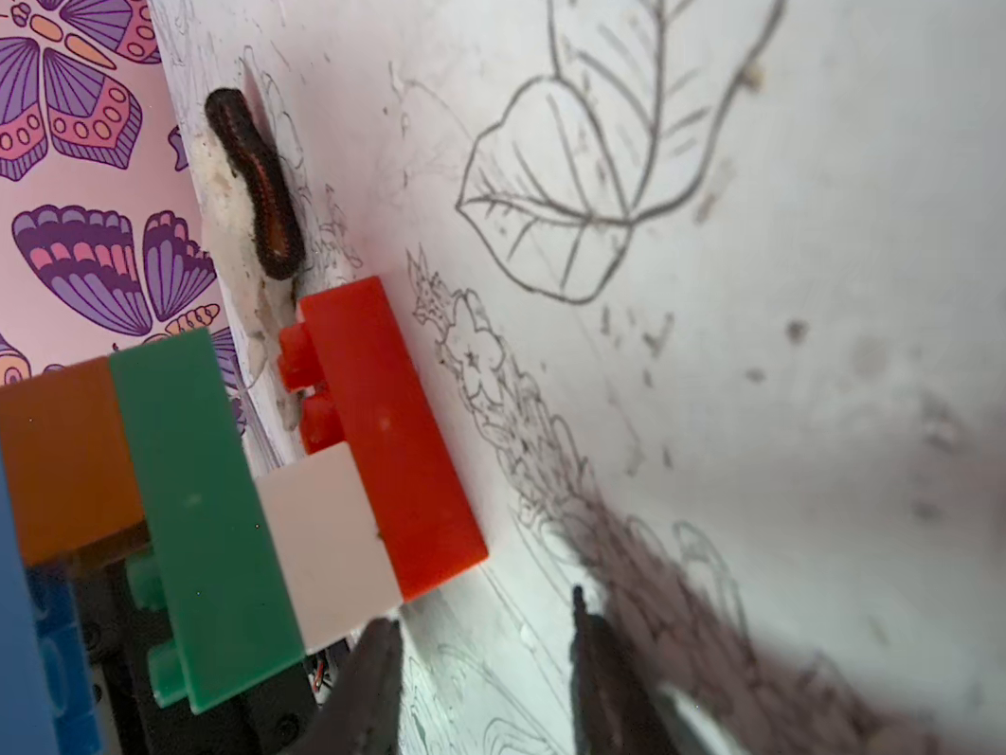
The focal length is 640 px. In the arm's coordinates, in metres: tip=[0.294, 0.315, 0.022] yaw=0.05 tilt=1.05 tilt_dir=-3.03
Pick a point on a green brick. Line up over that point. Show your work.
Green brick: pixel (209, 573)
Where the gripper would land: (572, 605)
Gap right in the image ≈ -0.038 m
Gap up in the image ≈ -0.005 m, ignoring height (the point only appears above the landing spot because of the viewpoint)
Image right, in the arm's axes = (cos(yaw), sin(yaw)) = (cos(0.05), sin(0.05)) = (0.999, 0.050)
Image up, in the arm's axes = (-sin(yaw), cos(yaw)) = (-0.050, 0.999)
Move = gap right · image right + gap up · image up = -0.038 · (0.999, 0.050) + (-0.005) · (-0.050, 0.999) = (-0.038, -0.007) m
New position = tip + move = (0.294, 0.315) + (-0.038, -0.007) = (0.256, 0.308) m
Length of the move = √((-0.038)² + (-0.007)²) = 0.039 m
Lined up before the move (within 0.02 m)? 0.039 ≥ 0.02, so no
